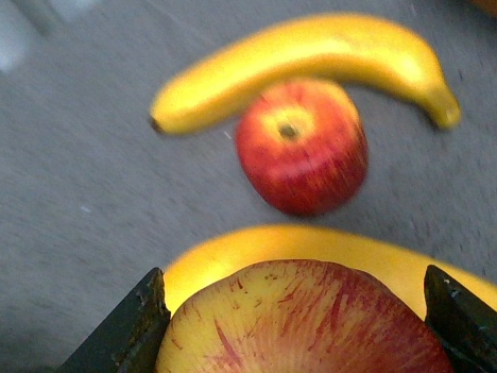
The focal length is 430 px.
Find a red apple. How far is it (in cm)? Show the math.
Pixel: (301, 136)
Endpoints: (281, 83), (324, 211)
Apparent span = √((324 − 281)² + (211 − 83)²) = 135 px
Actual span ≈ 7.0 cm
Distance from the camera = focal length × actual span ÷ apparent span = 430 × 7.0 ÷ 135 = 22.3 cm
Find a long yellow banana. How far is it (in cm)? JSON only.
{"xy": [343, 46], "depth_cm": 25.5}
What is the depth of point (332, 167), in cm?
19.7
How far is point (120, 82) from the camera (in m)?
0.34
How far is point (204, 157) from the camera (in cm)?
28.7
